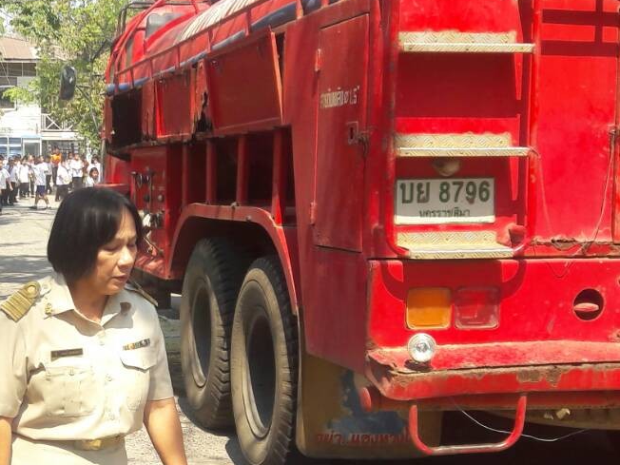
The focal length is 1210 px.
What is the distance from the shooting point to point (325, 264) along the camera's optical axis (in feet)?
16.3

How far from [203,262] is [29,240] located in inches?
683

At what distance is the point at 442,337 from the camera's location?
461 cm

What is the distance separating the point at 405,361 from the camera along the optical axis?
444 centimetres

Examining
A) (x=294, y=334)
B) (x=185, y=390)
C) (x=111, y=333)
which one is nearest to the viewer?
(x=111, y=333)

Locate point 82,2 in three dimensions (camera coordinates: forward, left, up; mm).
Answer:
(45168, 8571, 8693)

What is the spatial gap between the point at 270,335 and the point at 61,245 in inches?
131

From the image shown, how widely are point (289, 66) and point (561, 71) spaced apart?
4.12ft

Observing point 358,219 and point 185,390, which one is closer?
point 358,219

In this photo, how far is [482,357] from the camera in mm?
4525

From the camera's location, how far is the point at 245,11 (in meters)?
6.32

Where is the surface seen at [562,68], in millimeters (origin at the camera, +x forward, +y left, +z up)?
(4737, -933, 611)

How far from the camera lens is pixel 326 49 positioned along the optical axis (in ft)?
16.4

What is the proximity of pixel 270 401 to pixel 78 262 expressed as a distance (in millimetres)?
3402

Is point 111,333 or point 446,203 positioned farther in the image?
point 446,203

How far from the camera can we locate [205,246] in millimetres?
7033

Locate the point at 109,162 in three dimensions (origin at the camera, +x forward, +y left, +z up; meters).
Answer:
(10.75, 1.79, 0.64)

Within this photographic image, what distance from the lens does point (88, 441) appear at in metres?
2.87

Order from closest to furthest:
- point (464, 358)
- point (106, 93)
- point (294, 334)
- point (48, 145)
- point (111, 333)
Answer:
point (111, 333), point (464, 358), point (294, 334), point (106, 93), point (48, 145)

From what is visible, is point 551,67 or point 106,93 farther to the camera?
point 106,93

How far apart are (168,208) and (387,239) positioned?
3.85 meters

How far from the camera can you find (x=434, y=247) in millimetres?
4522

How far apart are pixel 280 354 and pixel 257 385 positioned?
70 centimetres
